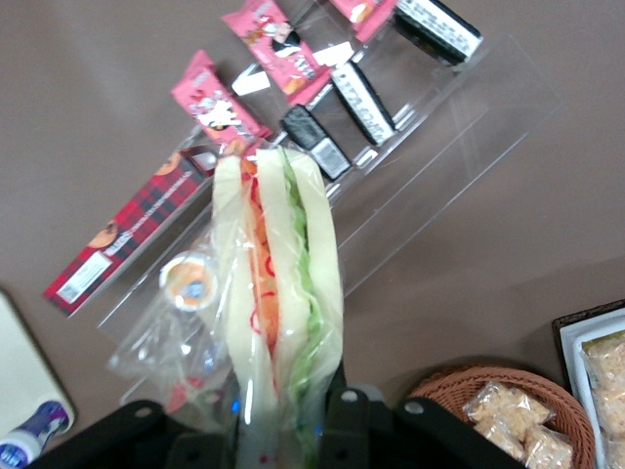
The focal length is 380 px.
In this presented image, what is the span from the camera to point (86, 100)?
0.47 meters

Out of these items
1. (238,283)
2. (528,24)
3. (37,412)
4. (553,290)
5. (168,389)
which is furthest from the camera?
(37,412)

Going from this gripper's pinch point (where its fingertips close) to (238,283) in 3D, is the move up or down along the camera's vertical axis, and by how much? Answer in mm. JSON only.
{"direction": "up", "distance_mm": 35}

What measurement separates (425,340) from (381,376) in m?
0.09

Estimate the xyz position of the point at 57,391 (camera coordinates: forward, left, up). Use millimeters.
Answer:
(583, 406, -245)

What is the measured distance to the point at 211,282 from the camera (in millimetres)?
143

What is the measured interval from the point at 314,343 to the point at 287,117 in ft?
0.79

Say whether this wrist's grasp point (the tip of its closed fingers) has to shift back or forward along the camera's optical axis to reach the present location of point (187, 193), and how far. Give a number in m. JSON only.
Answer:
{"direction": "forward", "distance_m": 0.228}

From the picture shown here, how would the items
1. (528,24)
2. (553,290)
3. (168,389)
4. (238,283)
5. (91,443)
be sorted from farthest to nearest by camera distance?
(553,290), (528,24), (238,283), (168,389), (91,443)

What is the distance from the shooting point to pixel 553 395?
485 millimetres

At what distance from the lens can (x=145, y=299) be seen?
1.763ft

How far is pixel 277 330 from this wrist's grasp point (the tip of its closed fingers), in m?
0.03

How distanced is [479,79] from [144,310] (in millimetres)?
543

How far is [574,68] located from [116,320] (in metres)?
0.69

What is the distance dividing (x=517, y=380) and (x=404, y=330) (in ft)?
0.50

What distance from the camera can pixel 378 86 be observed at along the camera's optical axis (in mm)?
452

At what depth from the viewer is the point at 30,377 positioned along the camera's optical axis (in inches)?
22.90

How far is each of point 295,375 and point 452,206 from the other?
0.41 m

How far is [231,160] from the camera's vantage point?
0.578ft

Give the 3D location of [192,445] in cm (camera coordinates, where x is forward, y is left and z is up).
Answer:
(8.3, 2.8, -4.7)

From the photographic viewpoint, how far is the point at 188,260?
0.15 metres

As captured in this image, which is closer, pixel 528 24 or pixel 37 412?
pixel 528 24

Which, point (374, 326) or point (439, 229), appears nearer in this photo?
point (439, 229)

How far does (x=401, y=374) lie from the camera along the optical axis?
556mm

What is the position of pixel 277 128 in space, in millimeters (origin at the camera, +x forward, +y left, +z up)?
(463, 48, 131)

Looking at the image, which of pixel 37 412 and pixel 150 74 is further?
pixel 37 412

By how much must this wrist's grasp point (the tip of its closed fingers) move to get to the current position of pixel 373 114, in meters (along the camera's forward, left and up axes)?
(0.169, -0.059, 0.157)
